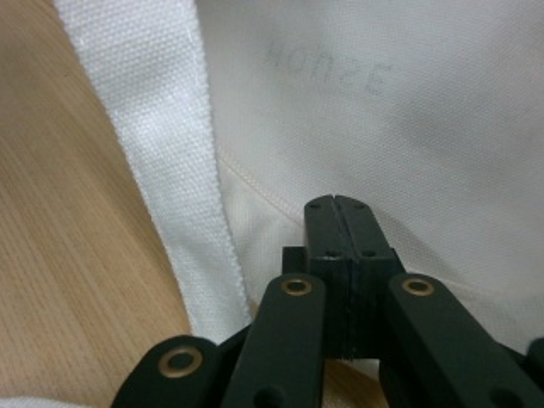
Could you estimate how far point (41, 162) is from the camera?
around 15.4 cm
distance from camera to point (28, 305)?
around 12.1 cm
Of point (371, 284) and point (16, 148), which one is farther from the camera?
point (16, 148)
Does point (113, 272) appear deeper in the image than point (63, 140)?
no
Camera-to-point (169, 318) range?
around 11.2 cm
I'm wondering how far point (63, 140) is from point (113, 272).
around 6.9 cm
